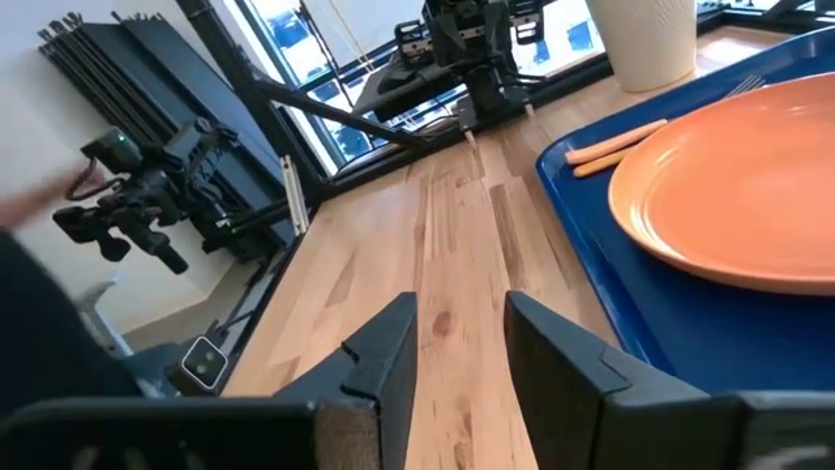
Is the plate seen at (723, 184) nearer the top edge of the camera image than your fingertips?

Yes.

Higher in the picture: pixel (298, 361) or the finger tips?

The finger tips.

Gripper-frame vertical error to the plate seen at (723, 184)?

2.5 cm down.

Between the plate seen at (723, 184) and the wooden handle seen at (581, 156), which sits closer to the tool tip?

The plate.

